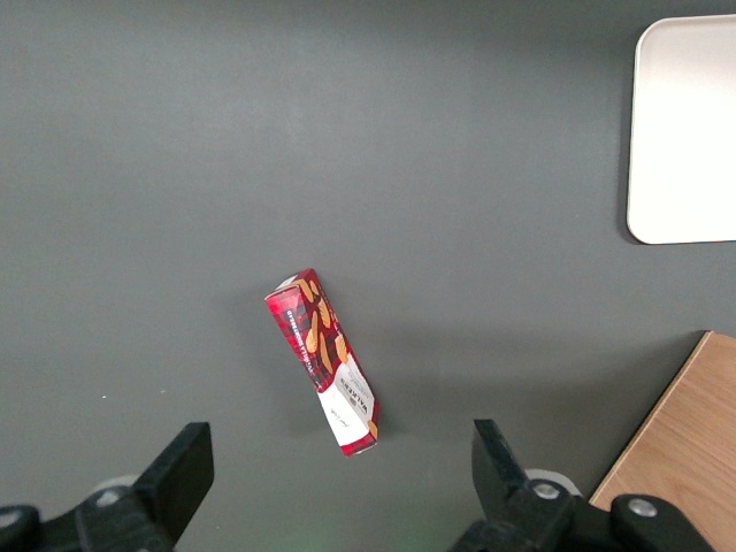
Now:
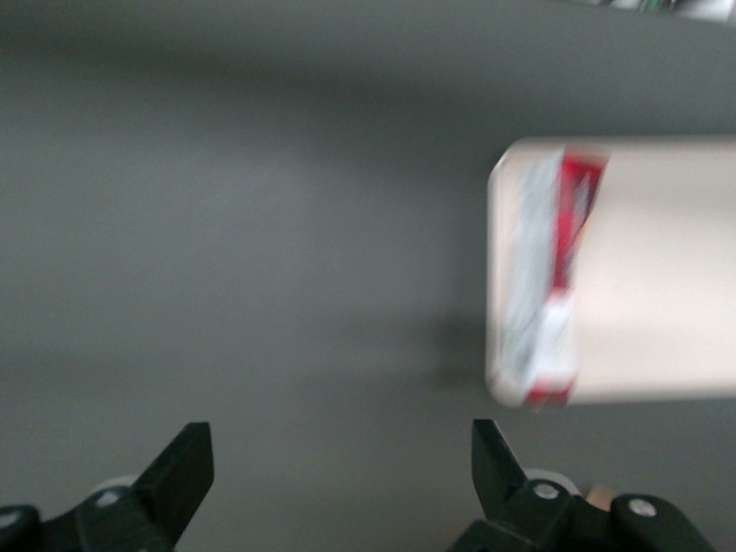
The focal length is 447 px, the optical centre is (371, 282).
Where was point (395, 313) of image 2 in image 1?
[540, 180]
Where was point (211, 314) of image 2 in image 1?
[389, 180]
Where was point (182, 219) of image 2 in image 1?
[368, 99]
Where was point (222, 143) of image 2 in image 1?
[403, 32]
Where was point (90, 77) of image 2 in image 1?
out of view
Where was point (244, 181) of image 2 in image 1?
[420, 65]
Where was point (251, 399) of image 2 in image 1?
[419, 254]
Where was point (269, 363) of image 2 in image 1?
[435, 223]
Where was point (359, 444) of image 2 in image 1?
[506, 293]
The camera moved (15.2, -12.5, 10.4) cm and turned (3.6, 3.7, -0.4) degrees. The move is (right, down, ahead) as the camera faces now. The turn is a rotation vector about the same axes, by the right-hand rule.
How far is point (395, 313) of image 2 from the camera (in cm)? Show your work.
Same point in image 1: (540, 180)
Lens distortion: small
Corrected for the turn = (540, 180) rotated by (-3.6, -3.7, 0.4) degrees = (507, 212)
Shift in x = 507 - 395 = 112 px
Pixels from centre = 507 - 371 = 136 px
Depth = (focal length × move right - pixels from centre × move ahead) / shift = (447 × 15.2 - 136 × 10.4) / 112 = (6794.4 - 1414.4) / 112 = 5380 / 112 = 48.0 cm
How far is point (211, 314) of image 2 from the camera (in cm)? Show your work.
Same point in image 1: (389, 180)
Lens distortion: small
Corrected for the turn = (389, 180) rotated by (-3.6, -3.7, 0.4) degrees = (361, 209)
Shift in x = 361 - 211 = 150 px
Pixels from centre = 361 - 371 = -10 px
Depth = (focal length × move right - pixels from centre × move ahead) / shift = (447 × 15.2 - (-10) × 10.4) / 150 = (6794.4 - (-104)) / 150 = 6898.4 / 150 = 46.0 cm
